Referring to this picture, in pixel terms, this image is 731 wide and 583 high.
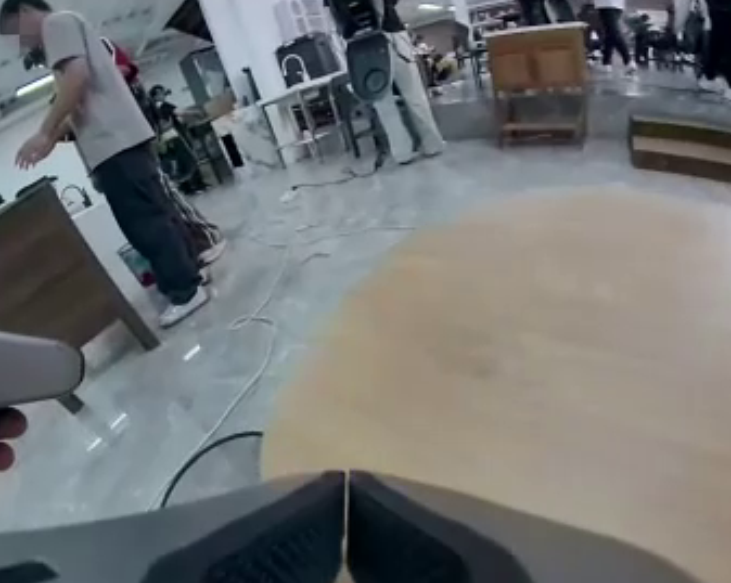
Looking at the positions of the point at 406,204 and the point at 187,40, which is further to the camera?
the point at 187,40

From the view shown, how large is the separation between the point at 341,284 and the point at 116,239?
2.260m

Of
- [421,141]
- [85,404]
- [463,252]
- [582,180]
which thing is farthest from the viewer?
[421,141]

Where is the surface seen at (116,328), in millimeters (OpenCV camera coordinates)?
(-1267, 174, 1398)

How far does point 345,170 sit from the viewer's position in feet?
8.256

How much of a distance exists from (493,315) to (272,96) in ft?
11.587

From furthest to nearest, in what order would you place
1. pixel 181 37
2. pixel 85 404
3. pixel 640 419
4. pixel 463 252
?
pixel 181 37
pixel 85 404
pixel 463 252
pixel 640 419

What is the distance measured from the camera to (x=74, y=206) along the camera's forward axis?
2.334 metres

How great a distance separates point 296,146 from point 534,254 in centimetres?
379.5

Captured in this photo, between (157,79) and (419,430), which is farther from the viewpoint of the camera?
(157,79)

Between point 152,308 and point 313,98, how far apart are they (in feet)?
8.644

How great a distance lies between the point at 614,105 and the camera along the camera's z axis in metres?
1.735

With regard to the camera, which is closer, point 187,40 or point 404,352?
point 404,352

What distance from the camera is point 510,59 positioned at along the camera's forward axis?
66.98 inches

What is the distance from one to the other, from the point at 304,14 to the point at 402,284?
546.5cm

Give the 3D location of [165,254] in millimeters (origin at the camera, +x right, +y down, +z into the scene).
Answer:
(-799, -157, 1182)

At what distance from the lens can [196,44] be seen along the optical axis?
14.223 feet

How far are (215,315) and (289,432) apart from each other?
117.5 centimetres

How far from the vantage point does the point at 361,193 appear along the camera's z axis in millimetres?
1947

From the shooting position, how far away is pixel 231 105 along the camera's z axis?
152.78 inches

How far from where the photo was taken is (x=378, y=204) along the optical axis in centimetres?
173.3

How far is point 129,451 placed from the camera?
2.446 ft

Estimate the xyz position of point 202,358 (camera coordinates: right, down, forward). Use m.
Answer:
(-0.553, 0.226, 1.019)
